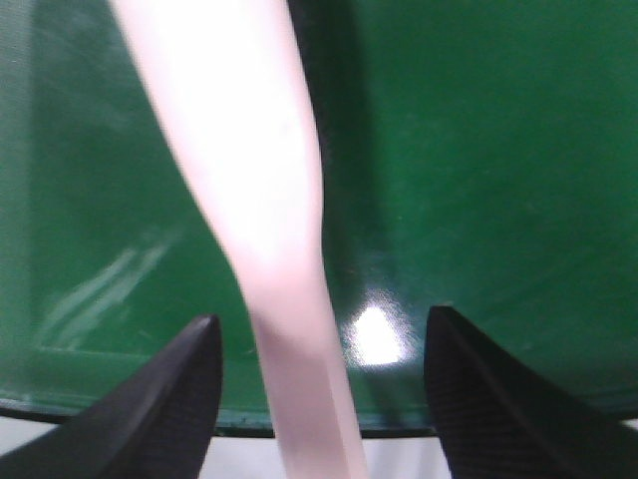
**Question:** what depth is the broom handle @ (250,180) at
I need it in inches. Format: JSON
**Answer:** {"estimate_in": 4.6}

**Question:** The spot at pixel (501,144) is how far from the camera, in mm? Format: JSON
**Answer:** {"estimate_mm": 181}

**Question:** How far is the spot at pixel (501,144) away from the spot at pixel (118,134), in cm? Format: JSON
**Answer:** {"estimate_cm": 14.2}

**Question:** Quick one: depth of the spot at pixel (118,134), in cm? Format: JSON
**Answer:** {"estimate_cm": 18.4}

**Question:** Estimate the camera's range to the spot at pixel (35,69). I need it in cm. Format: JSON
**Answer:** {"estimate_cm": 17.7}

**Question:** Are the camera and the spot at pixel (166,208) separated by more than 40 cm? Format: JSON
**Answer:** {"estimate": false}

